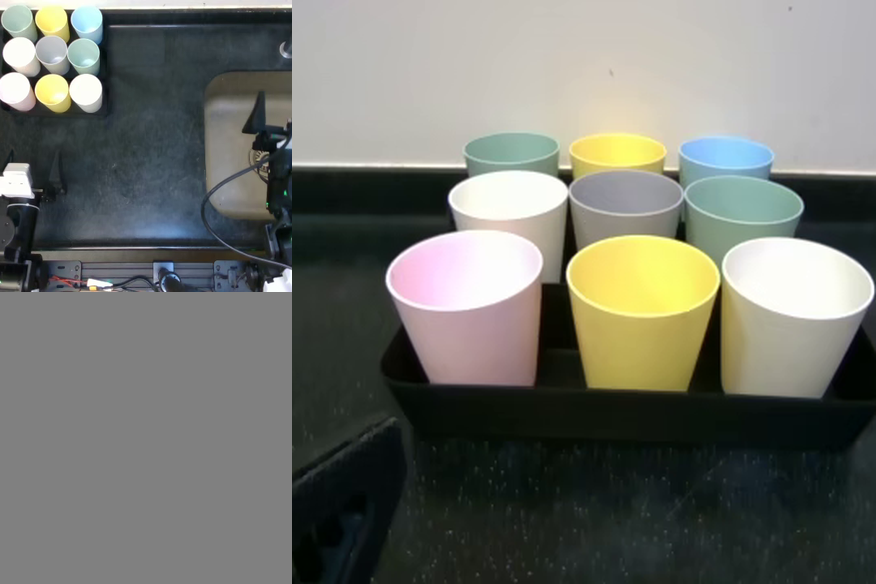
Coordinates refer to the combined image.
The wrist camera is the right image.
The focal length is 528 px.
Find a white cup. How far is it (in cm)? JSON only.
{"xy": [796, 317], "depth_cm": 23.4}
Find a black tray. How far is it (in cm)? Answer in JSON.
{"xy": [638, 412], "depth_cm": 26.4}
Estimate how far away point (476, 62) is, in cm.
42.9
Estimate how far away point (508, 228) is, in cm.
31.3
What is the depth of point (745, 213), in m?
0.365
